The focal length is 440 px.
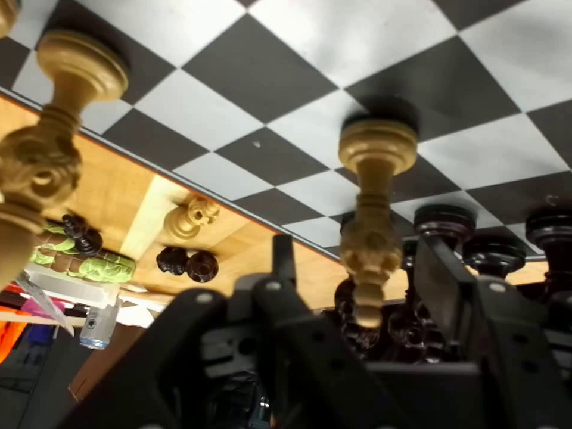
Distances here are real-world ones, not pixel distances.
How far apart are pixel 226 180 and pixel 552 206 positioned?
0.149 meters

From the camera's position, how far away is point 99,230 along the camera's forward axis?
18.34 inches

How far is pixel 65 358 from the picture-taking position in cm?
416.8

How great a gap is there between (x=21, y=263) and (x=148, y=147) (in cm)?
9.5

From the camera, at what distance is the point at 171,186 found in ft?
0.997

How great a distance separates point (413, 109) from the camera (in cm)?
14.5

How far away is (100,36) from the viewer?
0.464 feet

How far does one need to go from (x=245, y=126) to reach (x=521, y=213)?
0.127 meters

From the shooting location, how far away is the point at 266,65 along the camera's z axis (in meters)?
0.140

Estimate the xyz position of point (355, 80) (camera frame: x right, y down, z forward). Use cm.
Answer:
(2.2, -4.2, 13.7)

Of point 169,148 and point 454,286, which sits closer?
point 454,286

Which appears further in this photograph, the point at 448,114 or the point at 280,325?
the point at 448,114

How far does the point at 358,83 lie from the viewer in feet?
0.453

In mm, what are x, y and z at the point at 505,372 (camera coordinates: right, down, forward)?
(42, 30, 84)

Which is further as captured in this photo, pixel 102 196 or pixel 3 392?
pixel 3 392

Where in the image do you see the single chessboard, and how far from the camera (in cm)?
[254, 71], 14.3 cm

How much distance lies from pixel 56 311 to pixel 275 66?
24.44 inches

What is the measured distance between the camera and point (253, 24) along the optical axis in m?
0.125
